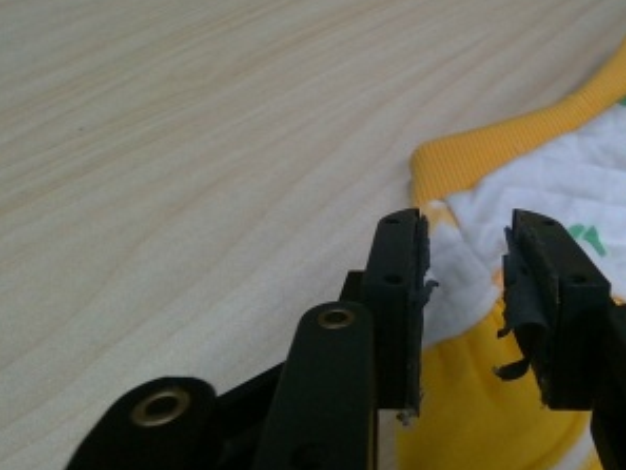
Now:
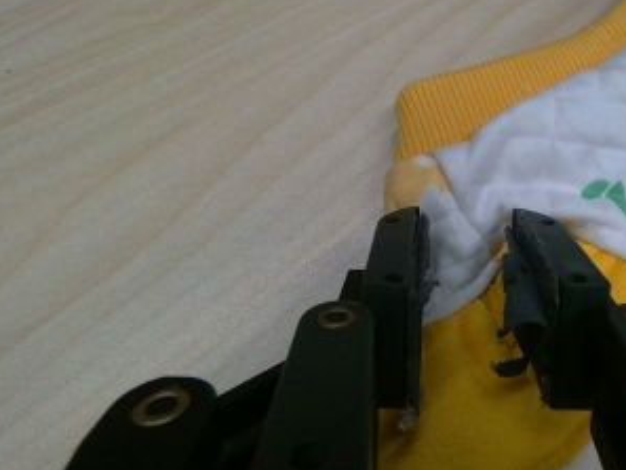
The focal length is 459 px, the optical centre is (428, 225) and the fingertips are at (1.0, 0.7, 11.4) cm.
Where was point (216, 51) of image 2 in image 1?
[253, 112]
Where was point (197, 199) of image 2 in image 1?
[241, 238]
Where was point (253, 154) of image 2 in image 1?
[287, 201]
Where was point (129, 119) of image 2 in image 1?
[182, 170]
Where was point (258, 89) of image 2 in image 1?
[290, 145]
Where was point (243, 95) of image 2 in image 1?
[277, 150]
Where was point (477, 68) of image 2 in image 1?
[479, 130]
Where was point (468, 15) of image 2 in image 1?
[467, 81]
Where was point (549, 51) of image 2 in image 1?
[537, 116]
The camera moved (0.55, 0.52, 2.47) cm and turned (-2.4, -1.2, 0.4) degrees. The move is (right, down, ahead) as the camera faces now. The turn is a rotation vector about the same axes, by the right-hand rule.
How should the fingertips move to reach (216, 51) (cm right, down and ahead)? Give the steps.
In image 1: (253, 112)
Lens distortion: small
With the camera's turn undone = (253, 112) rotated by (2.4, 1.2, -0.4) degrees = (261, 94)
Parallax in x = 261 - 216 = 45 px
Pixels from centre = 261 - 428 = -167 px
Depth = (focal length × move right - pixels from centre × move ahead) / parallax = (459 × 0.55 - (-167) × 2.47) / 45 = (252.45 - (-412.49)) / 45 = 664.94 / 45 = 14.8 cm
Right of the camera = (x - centre x) × depth / focal length = (216 - 428) × 14.8 / 459 = -6.8 cm
Down from the camera = (y - centre y) × depth / focal length = (51 - 225) × 14.8 / 459 = -5.6 cm
Offset = (right, down, depth) - fingertips = (-6.8, -5.6, 14.8) - (1.0, 0.7, 11.4) = (-7.8, -6.3, 3.4) cm
Is that point where the fingertips would close? no
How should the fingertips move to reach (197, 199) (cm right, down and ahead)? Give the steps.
In image 1: (241, 238)
Lens distortion: small
With the camera's turn undone = (241, 238) rotated by (2.4, 1.2, -0.4) degrees = (252, 220)
Parallax in x = 252 - 197 = 55 px
Pixels from centre = 252 - 428 = -176 px
Depth = (focal length × move right - pixels from centre × move ahead) / parallax = (459 × 0.55 - (-176) × 2.47) / 55 = (252.45 - (-434.72)) / 55 = 687.17 / 55 = 12.5 cm
Right of the camera = (x - centre x) × depth / focal length = (197 - 428) × 12.5 / 459 = -6.3 cm
Down from the camera = (y - centre y) × depth / focal length = (199 - 225) × 12.5 / 459 = -0.7 cm
Offset = (right, down, depth) - fingertips = (-6.3, -0.7, 12.5) - (1.0, 0.7, 11.4) = (-7.3, -1.4, 1.1) cm
Is that point where the fingertips would close? no
